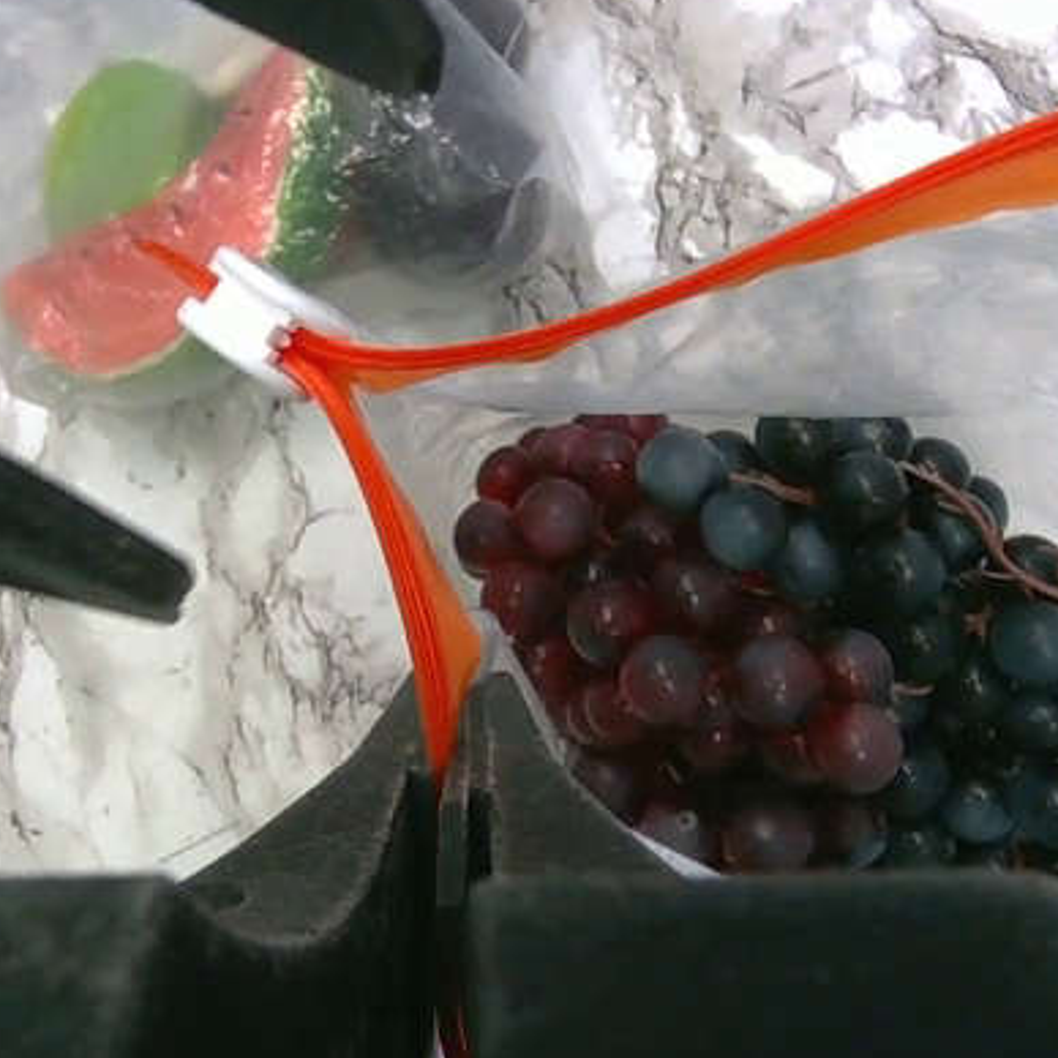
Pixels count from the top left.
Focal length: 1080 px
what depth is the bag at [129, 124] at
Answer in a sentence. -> The depth of the bag at [129, 124] is 37.5 cm.
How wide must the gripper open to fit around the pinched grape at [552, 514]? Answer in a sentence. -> Width-wise, the pinched grape at [552, 514] comes in at 1.7 cm.
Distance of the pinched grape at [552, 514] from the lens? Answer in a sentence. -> The estimated depth of the pinched grape at [552, 514] from the camera is 22.8 cm.
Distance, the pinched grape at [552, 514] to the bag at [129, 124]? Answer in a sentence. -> Measured in 3D, the distance from the pinched grape at [552, 514] to the bag at [129, 124] is 24.9 cm.
